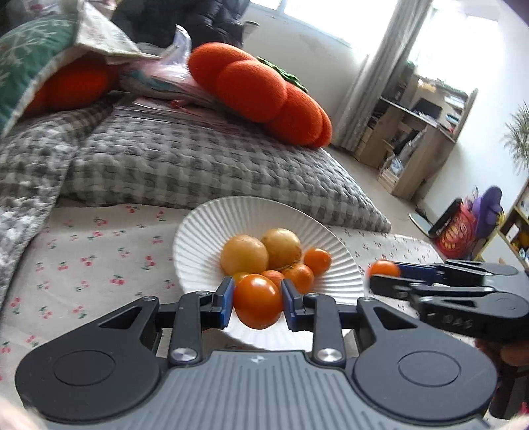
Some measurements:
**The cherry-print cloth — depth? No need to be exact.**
222 mm

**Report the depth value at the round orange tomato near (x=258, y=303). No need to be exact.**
134 mm

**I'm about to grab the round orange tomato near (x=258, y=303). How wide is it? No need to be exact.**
29 mm

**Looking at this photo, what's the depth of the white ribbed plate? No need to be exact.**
262 mm

